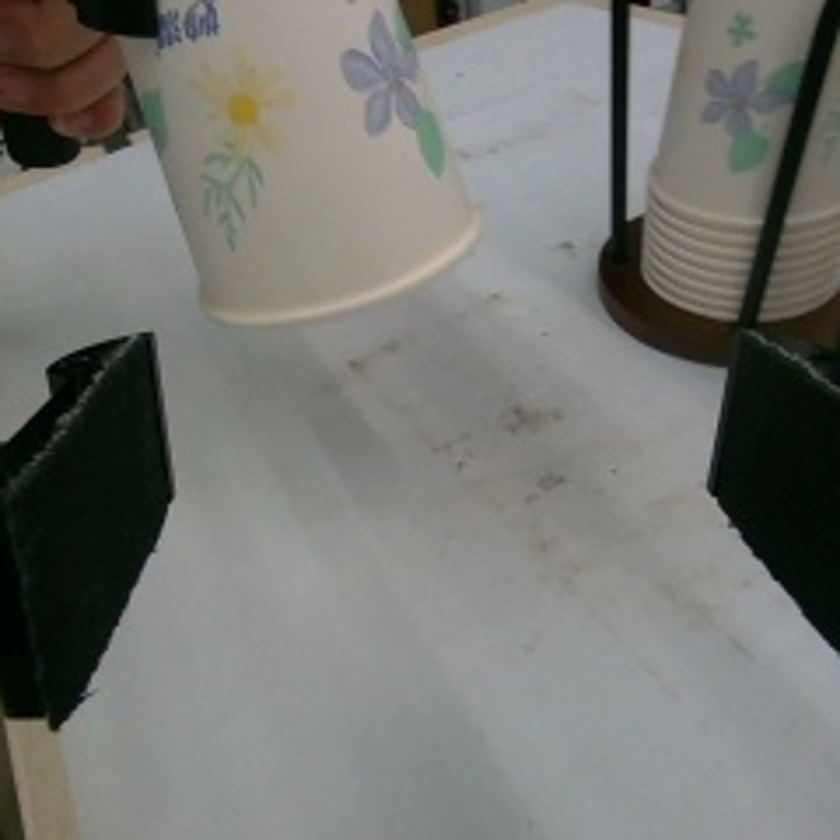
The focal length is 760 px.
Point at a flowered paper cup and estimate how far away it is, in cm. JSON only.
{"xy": [327, 211], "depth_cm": 15.0}
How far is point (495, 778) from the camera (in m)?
0.180
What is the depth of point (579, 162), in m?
0.409
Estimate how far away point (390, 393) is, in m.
0.290
